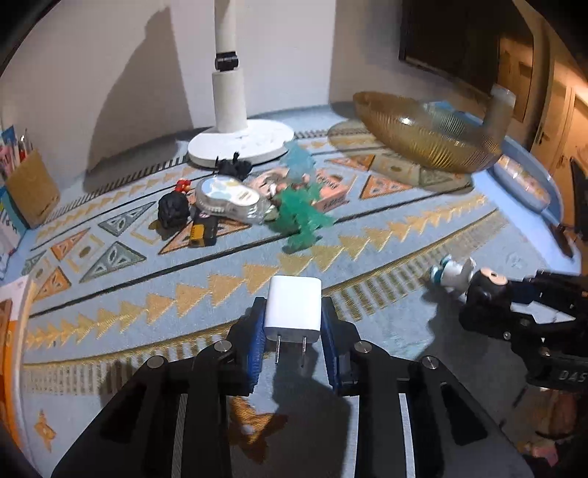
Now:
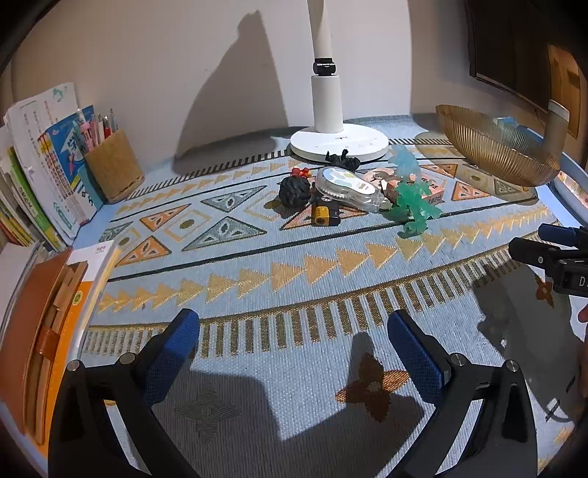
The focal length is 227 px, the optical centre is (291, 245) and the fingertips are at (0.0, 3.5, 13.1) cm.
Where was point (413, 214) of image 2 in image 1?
[301, 224]
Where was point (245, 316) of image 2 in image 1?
[125, 353]
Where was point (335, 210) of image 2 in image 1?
[211, 227]
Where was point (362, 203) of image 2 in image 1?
[243, 215]
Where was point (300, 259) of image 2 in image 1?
[173, 288]
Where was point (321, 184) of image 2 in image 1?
[200, 198]
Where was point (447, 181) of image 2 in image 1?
[358, 175]
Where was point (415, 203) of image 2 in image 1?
[303, 211]
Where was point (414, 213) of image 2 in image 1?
[301, 222]
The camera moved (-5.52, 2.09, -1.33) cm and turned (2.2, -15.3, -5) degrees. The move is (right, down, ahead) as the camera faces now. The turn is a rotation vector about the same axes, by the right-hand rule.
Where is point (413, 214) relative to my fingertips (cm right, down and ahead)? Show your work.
Match in image 1: (301, 224)
Lens distortion: too large to triangulate
Depth ≈ 17.7 cm
Right of the camera ≈ 10.7 cm
Down from the camera ≈ -2.7 cm
From the fingertips = (right, down, depth) − fingertips = (10.7, -2.7, 17.7) − (0.0, 3.5, 13.1) = (10.7, -6.2, 4.6) cm
If I closed now, would that point be between the fingertips? no
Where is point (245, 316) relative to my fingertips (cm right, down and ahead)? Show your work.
Match in image 1: (125, 353)
Lens distortion: too large to triangulate
Depth ≈ 14.9 cm
Right of the camera ≈ -3.2 cm
Down from the camera ≈ 4.8 cm
From the fingertips = (right, down, depth) − fingertips = (-3.2, 4.8, 14.9) − (0.0, 3.5, 13.1) = (-3.2, 1.3, 1.8) cm
If I closed now, would that point be between the fingertips? no
